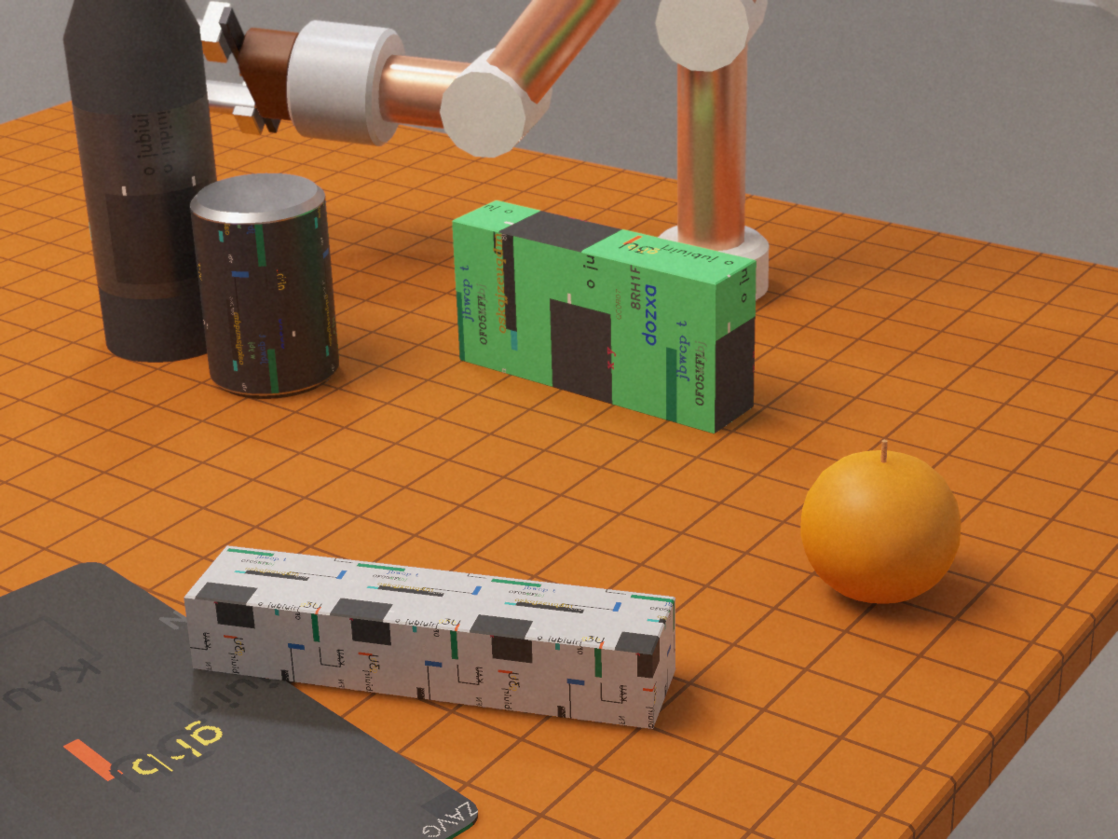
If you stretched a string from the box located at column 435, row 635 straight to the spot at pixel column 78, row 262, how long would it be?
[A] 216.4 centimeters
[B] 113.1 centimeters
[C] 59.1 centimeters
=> C
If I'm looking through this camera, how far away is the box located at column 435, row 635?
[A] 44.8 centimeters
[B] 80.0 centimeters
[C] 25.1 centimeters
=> B
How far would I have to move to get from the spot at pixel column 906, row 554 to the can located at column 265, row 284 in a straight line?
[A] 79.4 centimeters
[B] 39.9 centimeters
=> B
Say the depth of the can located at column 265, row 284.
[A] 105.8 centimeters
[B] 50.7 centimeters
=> A
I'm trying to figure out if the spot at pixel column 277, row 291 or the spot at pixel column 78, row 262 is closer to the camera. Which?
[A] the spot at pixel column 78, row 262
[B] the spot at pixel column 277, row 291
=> B
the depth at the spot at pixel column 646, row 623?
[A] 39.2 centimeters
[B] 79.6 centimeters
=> B
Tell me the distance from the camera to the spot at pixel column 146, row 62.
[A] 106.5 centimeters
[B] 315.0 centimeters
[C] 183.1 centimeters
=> A
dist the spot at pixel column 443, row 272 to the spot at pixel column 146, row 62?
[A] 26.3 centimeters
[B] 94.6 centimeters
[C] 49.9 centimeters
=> A
